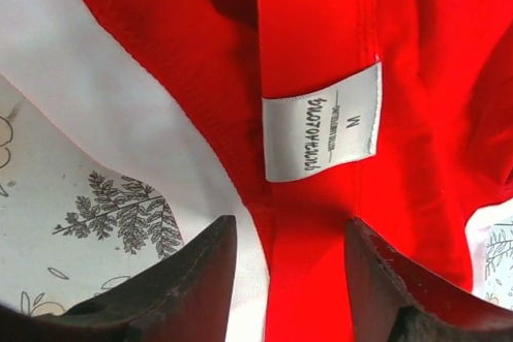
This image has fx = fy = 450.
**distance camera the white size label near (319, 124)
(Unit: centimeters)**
I'd say 11.2 cm.

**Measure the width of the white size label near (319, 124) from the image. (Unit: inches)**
About 1.3 in across.

